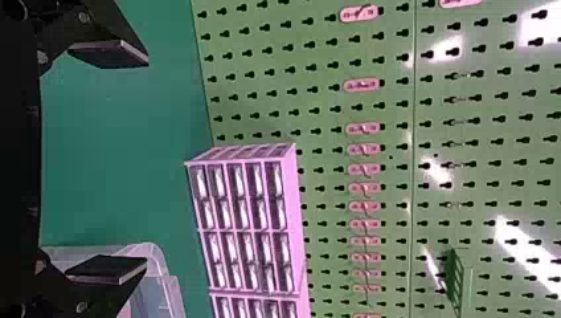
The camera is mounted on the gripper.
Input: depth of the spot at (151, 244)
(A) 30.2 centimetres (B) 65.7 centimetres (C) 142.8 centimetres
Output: A
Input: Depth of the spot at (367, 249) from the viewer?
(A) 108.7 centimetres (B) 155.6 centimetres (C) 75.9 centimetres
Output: C
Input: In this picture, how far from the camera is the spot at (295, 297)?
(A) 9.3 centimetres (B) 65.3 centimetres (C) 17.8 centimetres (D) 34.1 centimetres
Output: B
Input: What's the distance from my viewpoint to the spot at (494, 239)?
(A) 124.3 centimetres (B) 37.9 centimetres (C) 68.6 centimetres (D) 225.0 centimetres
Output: C
